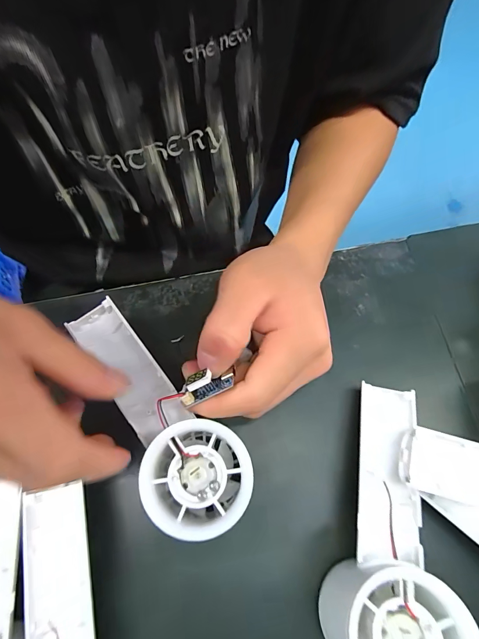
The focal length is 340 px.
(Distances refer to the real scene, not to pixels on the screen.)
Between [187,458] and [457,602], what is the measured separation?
141 mm

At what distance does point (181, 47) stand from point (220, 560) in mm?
321

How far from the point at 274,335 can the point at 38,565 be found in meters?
0.175

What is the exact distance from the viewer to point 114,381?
16.2cm

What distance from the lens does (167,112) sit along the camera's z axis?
22.5cm

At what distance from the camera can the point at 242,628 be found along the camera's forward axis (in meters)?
0.199

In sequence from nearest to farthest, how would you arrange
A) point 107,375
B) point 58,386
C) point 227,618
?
point 58,386 < point 107,375 < point 227,618

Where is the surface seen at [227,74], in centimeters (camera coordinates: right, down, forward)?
(-0.8, -14.7, 22.3)

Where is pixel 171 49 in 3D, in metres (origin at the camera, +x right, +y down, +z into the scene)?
(-0.037, -0.143, 0.197)

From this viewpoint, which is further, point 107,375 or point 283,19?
point 283,19

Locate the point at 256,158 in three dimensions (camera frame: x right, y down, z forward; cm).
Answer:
(1.1, -11.7, 26.6)

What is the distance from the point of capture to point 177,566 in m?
0.222

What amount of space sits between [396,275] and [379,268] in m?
0.014

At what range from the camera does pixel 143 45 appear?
0.193m

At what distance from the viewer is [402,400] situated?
8.58 inches

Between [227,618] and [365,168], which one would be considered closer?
[227,618]

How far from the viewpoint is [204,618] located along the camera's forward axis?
0.670ft

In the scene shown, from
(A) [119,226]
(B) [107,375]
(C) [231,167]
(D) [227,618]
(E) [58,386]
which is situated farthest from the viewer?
(A) [119,226]

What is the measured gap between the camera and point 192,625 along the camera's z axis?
7.95 inches

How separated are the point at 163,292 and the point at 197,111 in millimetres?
121

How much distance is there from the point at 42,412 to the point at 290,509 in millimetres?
185

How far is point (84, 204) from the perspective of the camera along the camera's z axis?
0.288 metres

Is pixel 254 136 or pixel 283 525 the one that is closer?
pixel 283 525
